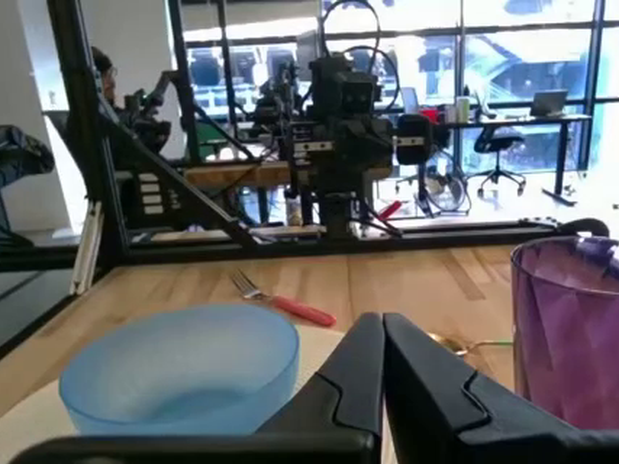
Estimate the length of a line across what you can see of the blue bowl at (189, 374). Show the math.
True size ≈ 16.8 cm
Edges: (65, 369), (296, 369)
Size in pixels = 296 - 65 = 231 px
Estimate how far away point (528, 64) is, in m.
4.561
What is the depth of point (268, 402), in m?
0.315
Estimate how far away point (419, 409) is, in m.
0.074
